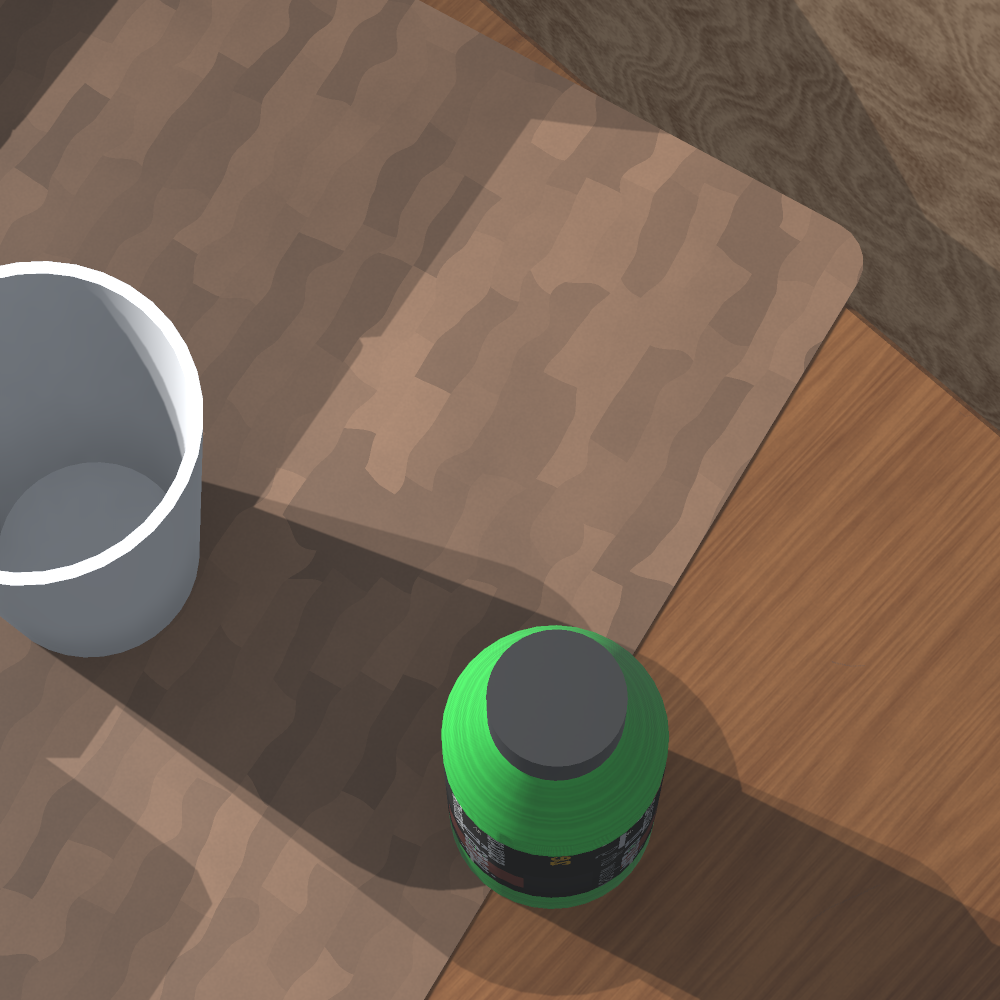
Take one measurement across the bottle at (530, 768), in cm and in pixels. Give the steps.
True span: about 4.9 cm
Edge pixels: (444, 774), (666, 759)
Apparent span = sqrt((666 - 444)^2 + (774 - 759)^2) = 223 px
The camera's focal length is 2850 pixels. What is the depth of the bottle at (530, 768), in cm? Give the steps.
Distance = focal length * true span / apparent span = 2850 * 4.9 / 223 = 62.6 cm
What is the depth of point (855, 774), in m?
0.706
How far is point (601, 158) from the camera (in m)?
0.760
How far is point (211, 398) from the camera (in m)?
0.739
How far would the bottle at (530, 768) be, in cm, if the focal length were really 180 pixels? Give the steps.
Distance = focal length * true span / apparent span = 180 * 4.9 / 223 = 4.0 cm
